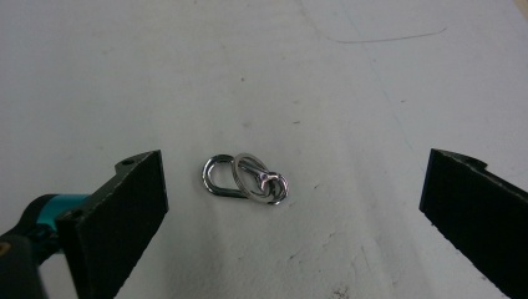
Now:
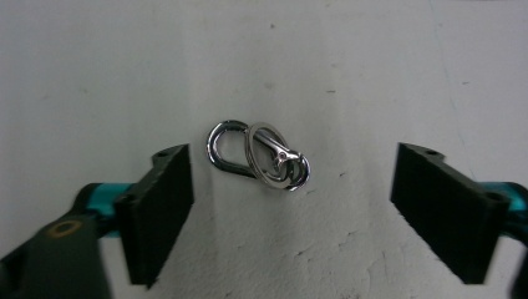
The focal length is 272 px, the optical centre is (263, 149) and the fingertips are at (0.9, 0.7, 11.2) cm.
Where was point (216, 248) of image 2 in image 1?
[220, 262]
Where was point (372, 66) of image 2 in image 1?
[326, 98]
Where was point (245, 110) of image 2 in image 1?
[230, 145]
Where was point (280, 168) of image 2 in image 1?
[264, 187]
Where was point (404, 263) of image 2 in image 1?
[381, 254]
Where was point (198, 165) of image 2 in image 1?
[197, 194]
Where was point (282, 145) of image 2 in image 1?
[262, 169]
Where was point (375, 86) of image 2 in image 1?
[331, 113]
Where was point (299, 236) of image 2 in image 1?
[288, 242]
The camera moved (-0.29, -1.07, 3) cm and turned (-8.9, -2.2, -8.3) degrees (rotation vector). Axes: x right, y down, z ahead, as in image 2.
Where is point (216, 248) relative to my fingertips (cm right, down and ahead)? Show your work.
Same point in image 1: (220, 262)
Lens distortion: small
Corrected for the turn = (220, 262) rotated by (8.9, 2.2, 8.3) degrees = (220, 209)
Shift in y = 209 - 248 = -39 px
Pixels from centre = 209 - 149 = 60 px
Depth = (focal length * move down - pixels from centre * move ahead) / shift = (272 * (-1.07) - 60 * 3) / (-39) = (-291.04 - 180) / (-39) = -471.04 / (-39) = 12.1 cm
Right of the camera = (x - centre x) * depth / focal length = (216 - 263) * 12.1 / 272 = -2.1 cm
Down from the camera = (y - centre y) * depth / focal length = (248 - 149) * 12.1 / 272 = 4.4 cm
Offset = (right, down, depth) - fingertips = (-2.1, 4.4, 12.1) - (0.9, 0.7, 11.2) = (-3.0, 3.7, 0.9) cm
Between the fingers? no
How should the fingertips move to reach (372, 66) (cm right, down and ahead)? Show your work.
Same point in image 1: (326, 98)
Lens distortion: small
Corrected for the turn = (326, 98) rotated by (8.9, 2.2, 8.3) degrees = (350, 63)
Shift in x = 350 - 372 = -22 px
Pixels from centre = 350 - 263 = 87 px
Depth = (focal length * move right - pixels from centre * move ahead) / shift = (272 * (-0.29) - 87 * 3) / (-22) = (-78.88 - 261) / (-22) = -339.88 / (-22) = 15.4 cm
Right of the camera = (x - centre x) * depth / focal length = (372 - 263) * 15.4 / 272 = 6.2 cm
Down from the camera = (y - centre y) * depth / focal length = (66 - 149) * 15.4 / 272 = -4.7 cm
Offset = (right, down, depth) - fingertips = (6.2, -4.7, 15.4) - (0.9, 0.7, 11.2) = (5.3, -5.4, 4.2) cm
Between the fingers? no
